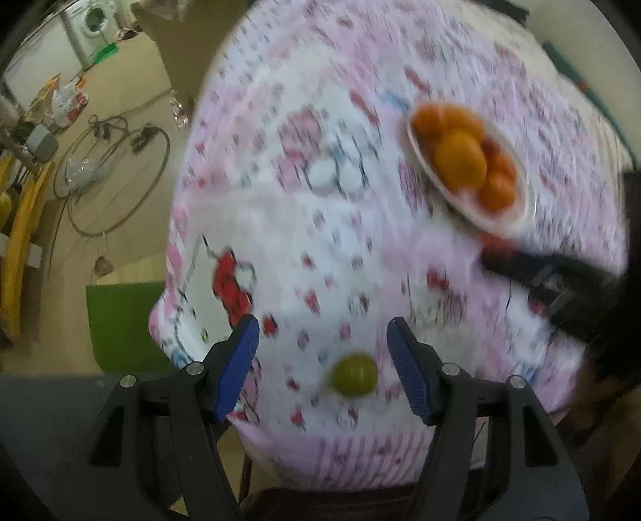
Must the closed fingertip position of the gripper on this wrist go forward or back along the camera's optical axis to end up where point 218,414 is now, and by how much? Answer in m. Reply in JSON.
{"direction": "back", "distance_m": 0.071}

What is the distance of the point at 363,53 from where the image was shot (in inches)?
10.25

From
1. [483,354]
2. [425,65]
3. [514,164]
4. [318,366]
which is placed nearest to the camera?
[318,366]

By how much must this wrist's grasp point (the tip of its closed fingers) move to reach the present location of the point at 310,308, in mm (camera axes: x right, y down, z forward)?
(-7, -1, 29)

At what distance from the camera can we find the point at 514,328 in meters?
0.192

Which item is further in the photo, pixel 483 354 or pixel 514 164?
pixel 514 164

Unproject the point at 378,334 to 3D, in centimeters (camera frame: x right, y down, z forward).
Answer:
(4.1, 5.6, 17.0)

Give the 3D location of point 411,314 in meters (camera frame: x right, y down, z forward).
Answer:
(0.071, 0.045, 0.183)

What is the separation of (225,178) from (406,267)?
173 millimetres

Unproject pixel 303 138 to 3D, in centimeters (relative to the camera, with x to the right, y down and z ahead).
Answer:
(-1.6, -10.2, 19.2)

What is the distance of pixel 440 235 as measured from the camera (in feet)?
0.694

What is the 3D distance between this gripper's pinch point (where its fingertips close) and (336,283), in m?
0.043

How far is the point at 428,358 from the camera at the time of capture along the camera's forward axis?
80 mm

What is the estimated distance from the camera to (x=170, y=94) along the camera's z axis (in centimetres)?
78.1

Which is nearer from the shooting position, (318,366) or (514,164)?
(318,366)

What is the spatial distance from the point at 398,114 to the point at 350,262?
0.621 ft

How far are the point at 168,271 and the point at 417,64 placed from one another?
1.498 feet

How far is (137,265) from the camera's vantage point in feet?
1.610

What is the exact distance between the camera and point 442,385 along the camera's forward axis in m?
0.067

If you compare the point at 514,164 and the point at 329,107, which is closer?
the point at 329,107

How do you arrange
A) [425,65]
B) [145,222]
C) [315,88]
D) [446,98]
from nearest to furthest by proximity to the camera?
[315,88] < [446,98] < [425,65] < [145,222]

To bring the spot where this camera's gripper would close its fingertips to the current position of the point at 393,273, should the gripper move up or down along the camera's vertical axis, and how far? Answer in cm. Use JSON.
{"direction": "up", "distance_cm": 2.2}

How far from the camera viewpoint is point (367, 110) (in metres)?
0.217

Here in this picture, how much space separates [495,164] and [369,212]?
193 mm

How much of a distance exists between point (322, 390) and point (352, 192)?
0.485 ft

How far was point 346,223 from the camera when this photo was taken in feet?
0.596

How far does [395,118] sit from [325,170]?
12.5 cm
